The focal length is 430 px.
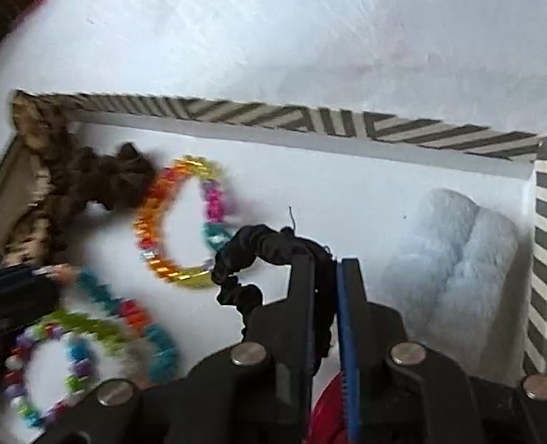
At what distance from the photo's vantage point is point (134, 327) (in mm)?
207

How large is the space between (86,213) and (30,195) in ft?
0.22

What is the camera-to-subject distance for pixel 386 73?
0.664 feet

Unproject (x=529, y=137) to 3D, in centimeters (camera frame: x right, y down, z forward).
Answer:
(10.3, -3.1, 14.8)

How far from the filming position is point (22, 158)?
0.28 m

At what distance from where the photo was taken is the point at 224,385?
0.07 m

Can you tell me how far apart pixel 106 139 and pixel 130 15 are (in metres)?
0.09

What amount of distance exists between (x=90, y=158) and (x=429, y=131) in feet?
0.65

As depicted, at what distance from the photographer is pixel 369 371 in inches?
2.99

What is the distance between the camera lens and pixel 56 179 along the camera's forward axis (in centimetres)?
25.3

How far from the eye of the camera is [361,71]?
0.21 meters

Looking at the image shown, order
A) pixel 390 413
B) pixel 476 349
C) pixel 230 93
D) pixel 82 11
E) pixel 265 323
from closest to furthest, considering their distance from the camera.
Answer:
pixel 390 413 < pixel 265 323 < pixel 476 349 < pixel 230 93 < pixel 82 11

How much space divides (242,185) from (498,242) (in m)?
0.13

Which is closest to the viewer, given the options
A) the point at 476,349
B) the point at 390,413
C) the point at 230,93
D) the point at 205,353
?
the point at 390,413

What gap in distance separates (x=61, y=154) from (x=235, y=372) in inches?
9.82

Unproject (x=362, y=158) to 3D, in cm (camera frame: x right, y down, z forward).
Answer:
(4.4, -3.1, 20.7)

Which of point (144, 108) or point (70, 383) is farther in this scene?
point (144, 108)

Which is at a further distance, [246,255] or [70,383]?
[70,383]

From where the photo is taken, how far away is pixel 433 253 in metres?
0.15

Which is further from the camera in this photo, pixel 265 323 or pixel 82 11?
pixel 82 11

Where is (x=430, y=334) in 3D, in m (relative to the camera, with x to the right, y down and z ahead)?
(0.052, 0.040, 0.136)

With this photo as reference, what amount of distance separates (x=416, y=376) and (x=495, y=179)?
0.465 ft

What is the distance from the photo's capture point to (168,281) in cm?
21.8
